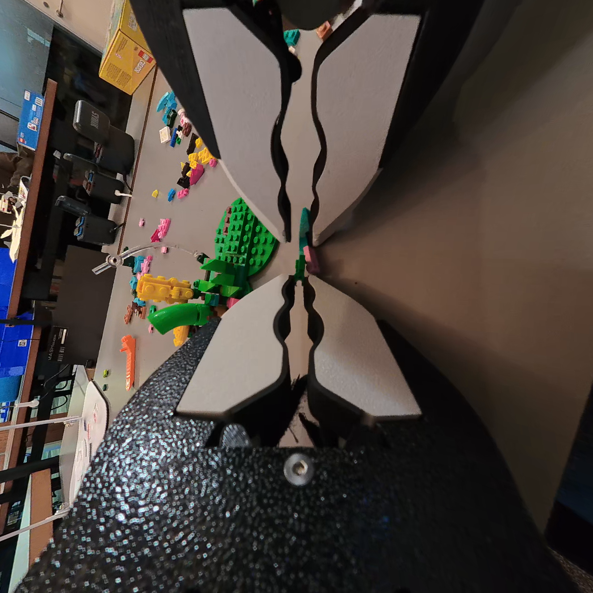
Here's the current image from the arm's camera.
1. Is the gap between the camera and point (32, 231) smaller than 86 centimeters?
No.
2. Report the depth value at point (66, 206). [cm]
About 46.5 centimeters.
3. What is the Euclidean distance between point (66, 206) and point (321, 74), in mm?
About 594 millimeters.
